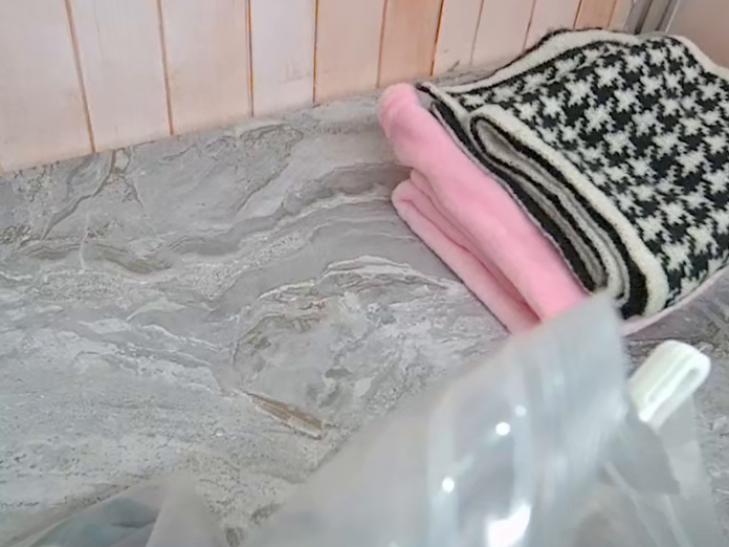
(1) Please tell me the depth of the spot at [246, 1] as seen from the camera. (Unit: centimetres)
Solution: Looks like 55.6 cm.
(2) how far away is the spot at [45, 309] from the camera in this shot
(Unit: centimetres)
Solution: Roughly 42.0 cm.
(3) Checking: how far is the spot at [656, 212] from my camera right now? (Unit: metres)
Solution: 0.437 m from the camera.
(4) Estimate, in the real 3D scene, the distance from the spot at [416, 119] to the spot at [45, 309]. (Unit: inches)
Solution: I'd say 10.4 in.
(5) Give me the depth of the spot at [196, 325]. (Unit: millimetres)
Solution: Around 425 mm.
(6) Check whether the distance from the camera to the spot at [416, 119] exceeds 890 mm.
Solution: nope
